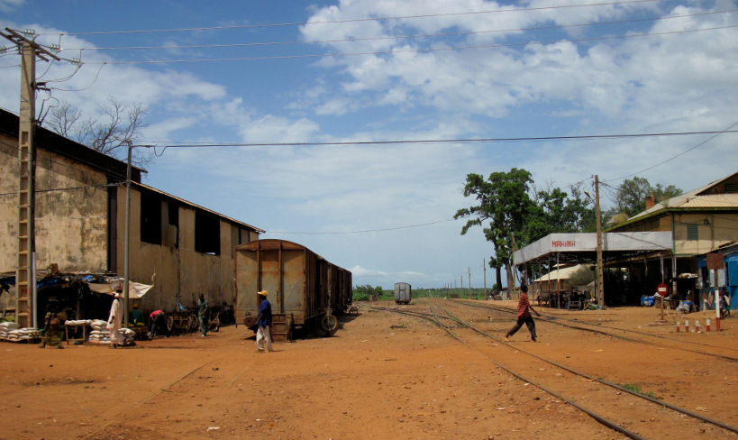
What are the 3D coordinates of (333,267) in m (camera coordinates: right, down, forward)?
(-1.78, 2.39, 30.31)

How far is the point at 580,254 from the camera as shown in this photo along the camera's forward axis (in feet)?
140

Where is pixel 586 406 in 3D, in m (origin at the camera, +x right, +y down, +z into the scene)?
(2.92, 2.50, 8.05)

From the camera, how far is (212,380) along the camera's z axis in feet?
38.8

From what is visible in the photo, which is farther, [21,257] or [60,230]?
[60,230]

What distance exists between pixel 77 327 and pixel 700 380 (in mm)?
18573

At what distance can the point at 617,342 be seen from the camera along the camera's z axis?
16.8 m

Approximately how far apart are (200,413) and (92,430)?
1.54 metres

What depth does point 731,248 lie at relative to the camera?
26.9m

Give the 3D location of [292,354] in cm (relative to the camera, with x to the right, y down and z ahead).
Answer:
(-206, 363, 1612)

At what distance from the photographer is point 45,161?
23.0 meters

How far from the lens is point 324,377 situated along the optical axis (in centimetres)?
1195

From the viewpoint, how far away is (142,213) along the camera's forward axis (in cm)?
2573

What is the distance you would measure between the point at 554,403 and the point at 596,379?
208cm

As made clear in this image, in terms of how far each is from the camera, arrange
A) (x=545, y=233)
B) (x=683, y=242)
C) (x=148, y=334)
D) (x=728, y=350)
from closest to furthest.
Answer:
(x=728, y=350) → (x=148, y=334) → (x=683, y=242) → (x=545, y=233)

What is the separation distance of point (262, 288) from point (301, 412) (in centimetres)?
1178

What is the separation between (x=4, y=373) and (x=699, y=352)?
48.4 ft

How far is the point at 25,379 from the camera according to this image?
38.0 ft

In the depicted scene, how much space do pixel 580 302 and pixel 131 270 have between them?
2597 centimetres

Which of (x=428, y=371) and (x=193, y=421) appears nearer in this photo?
(x=193, y=421)

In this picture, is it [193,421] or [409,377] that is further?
[409,377]

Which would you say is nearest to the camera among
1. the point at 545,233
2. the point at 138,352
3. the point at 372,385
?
the point at 372,385

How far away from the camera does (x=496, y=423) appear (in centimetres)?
751
